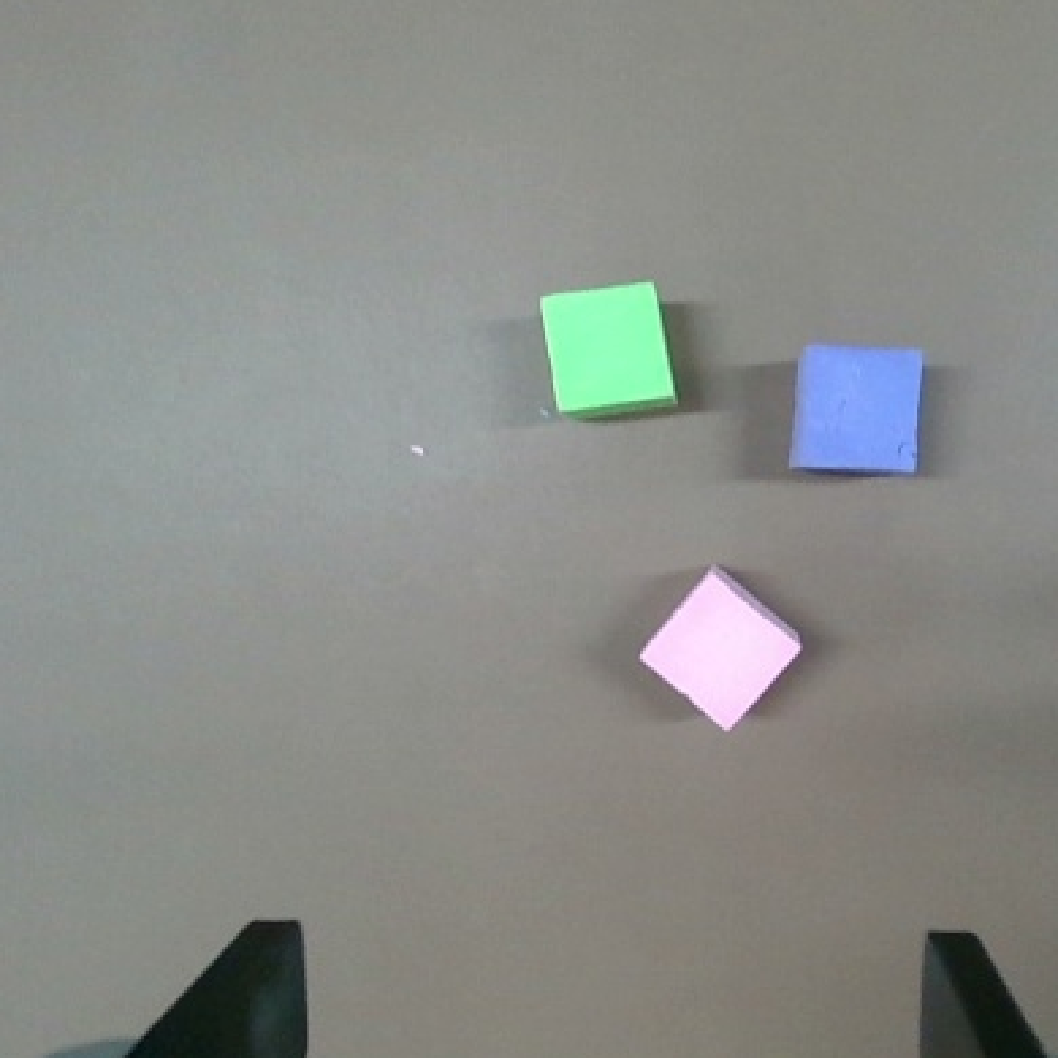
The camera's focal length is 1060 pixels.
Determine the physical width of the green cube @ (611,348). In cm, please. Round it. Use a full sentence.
In reality, the green cube @ (611,348) is 6 cm wide.
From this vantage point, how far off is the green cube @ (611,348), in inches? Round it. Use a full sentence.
In this image, the depth of the green cube @ (611,348) is roughly 21 in.
